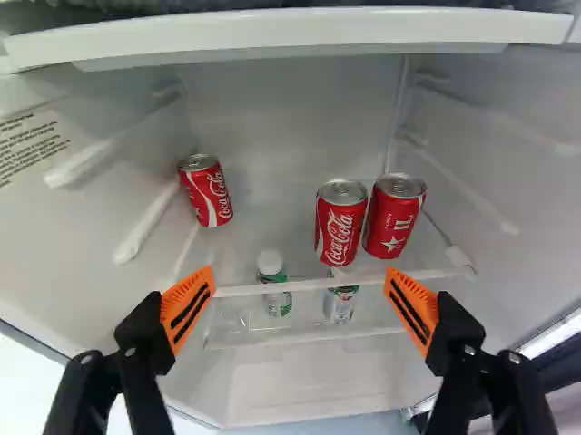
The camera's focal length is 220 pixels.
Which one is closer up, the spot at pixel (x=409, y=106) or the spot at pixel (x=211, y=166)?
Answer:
the spot at pixel (x=211, y=166)
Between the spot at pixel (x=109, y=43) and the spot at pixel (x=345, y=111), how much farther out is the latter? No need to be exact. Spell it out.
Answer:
twenty-eight centimetres
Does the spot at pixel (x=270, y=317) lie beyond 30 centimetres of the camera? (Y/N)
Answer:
Y
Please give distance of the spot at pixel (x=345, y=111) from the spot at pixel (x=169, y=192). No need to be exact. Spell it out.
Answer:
thirty-two centimetres
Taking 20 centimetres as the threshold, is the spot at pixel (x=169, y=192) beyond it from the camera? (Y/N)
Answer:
Y
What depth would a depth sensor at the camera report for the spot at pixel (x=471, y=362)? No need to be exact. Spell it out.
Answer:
ten centimetres
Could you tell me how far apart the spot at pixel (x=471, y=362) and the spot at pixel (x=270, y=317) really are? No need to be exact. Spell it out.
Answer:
thirty-eight centimetres
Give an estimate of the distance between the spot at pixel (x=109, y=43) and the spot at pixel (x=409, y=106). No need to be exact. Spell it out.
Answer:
forty-one centimetres
